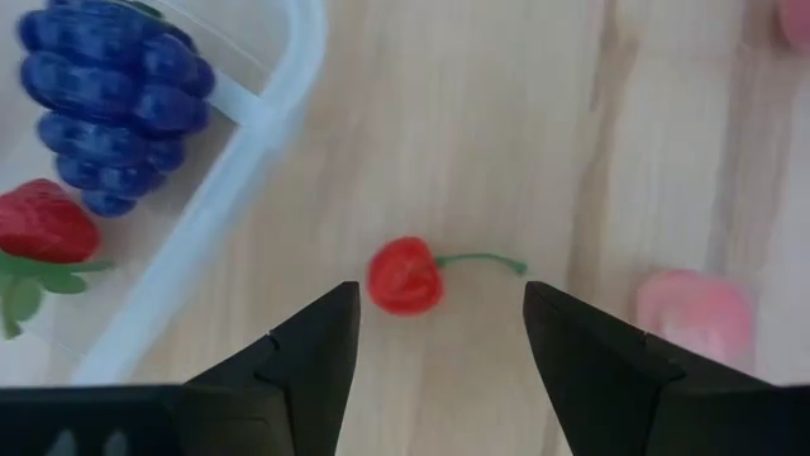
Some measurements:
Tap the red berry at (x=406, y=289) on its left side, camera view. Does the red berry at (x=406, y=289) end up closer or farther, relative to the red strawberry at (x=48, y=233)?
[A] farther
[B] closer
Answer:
[A]
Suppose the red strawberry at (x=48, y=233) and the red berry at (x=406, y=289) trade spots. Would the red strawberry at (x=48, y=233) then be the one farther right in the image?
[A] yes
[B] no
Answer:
[A]
